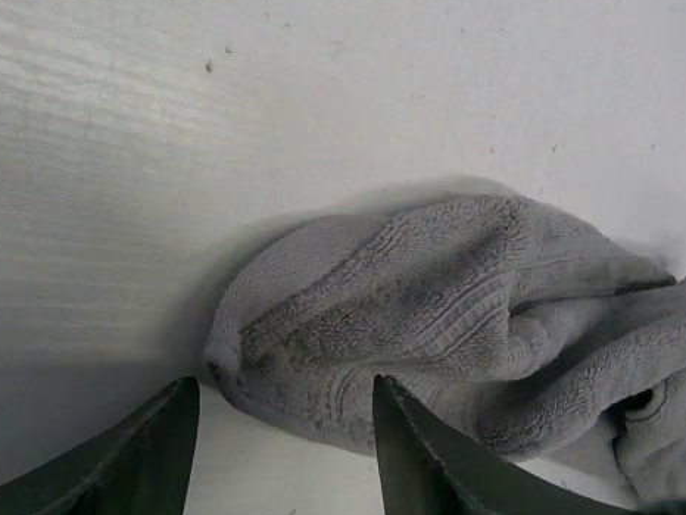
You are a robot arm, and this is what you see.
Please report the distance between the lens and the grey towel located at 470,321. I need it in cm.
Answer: Depth: 16.8cm.
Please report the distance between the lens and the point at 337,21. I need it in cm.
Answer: Depth: 15.7cm.
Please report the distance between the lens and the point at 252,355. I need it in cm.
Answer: Depth: 14.8cm.
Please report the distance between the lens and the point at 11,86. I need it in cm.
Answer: Depth: 10.8cm.
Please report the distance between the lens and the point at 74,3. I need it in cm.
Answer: Depth: 11.3cm.
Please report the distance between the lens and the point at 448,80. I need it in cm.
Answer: Depth: 19.1cm.
